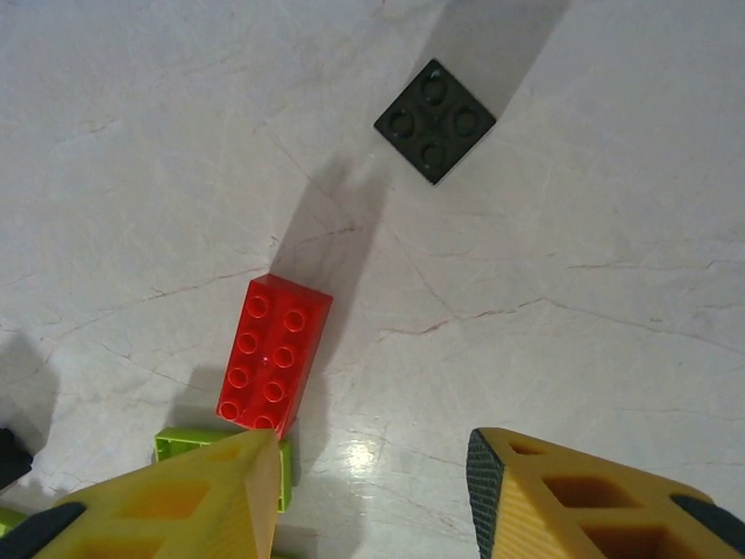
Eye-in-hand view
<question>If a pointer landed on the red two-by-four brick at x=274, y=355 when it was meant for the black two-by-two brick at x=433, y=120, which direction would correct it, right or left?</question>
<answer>right</answer>
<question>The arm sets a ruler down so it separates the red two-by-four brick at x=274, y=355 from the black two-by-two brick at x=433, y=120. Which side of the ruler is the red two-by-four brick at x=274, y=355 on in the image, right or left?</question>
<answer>left</answer>
